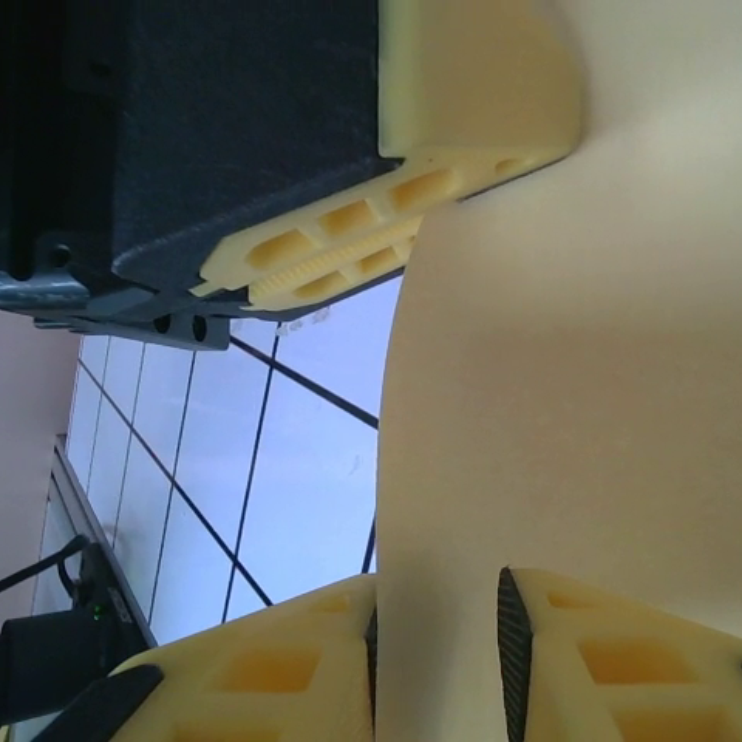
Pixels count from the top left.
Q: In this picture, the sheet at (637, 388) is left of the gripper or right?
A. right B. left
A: A. right
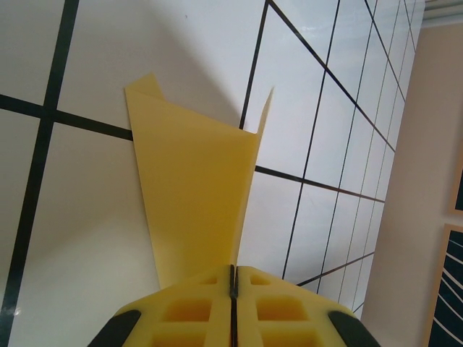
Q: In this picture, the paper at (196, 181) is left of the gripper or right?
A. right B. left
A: B. left
